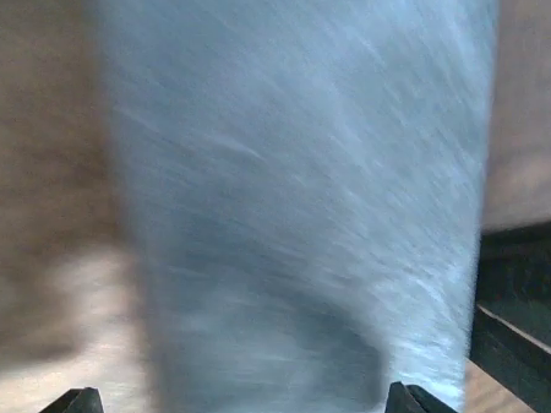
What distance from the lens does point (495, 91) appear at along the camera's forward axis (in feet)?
0.457

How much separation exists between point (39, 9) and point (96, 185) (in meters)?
0.033

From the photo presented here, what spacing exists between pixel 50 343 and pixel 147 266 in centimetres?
2.7

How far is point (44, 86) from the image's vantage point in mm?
88

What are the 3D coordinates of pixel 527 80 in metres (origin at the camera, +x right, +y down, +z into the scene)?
(0.072, -0.036, 0.144)

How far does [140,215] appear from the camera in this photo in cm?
10.2

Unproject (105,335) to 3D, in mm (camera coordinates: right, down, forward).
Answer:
(-38, 29, 104)

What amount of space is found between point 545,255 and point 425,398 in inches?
1.67

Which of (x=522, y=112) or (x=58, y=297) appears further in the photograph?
(x=522, y=112)

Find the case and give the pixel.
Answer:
(299, 186)

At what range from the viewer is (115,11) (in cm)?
9.0

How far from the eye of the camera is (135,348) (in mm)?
109

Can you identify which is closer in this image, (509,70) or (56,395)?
(56,395)

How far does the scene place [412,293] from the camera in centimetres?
11.1

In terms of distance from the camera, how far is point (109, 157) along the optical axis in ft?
0.315

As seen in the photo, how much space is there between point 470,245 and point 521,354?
0.026 m

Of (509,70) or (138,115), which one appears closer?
(138,115)

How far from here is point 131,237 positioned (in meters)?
0.102
